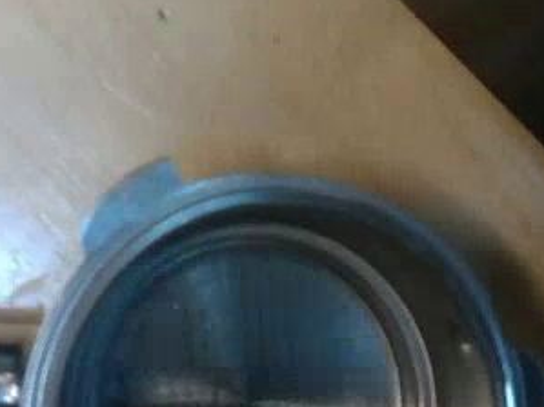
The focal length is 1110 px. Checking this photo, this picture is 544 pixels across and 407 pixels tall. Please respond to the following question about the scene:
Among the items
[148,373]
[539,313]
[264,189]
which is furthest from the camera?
[539,313]

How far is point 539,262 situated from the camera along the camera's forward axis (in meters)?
0.175

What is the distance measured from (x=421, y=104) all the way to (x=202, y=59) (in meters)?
0.034

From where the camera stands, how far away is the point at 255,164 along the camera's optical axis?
0.169 metres

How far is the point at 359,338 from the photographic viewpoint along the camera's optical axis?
154mm

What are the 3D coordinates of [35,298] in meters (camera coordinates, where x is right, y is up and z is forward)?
(-0.036, -0.014, 0.165)

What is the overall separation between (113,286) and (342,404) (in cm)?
4.1

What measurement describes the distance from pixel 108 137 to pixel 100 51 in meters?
0.013

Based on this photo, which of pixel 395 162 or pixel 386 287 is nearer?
pixel 386 287

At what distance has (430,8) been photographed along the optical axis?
5.73 inches

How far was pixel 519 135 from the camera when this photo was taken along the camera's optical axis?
0.569ft

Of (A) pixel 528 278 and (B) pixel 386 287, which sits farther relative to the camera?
(A) pixel 528 278

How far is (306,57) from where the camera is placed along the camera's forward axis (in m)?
0.169

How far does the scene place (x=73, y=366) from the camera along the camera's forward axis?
0.133m

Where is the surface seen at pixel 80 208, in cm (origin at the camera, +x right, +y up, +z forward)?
(-2.9, -0.1, 16.5)

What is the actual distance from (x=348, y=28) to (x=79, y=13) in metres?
0.041

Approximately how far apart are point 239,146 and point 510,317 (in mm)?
49

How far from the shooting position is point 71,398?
0.136 meters

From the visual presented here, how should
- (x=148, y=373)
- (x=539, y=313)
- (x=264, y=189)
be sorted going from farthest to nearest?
(x=539, y=313)
(x=148, y=373)
(x=264, y=189)

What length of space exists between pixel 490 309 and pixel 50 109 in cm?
7.1

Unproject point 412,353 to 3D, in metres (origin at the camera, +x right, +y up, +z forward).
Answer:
(0.019, -0.020, 0.151)

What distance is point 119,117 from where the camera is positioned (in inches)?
6.53

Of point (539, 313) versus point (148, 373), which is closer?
point (148, 373)
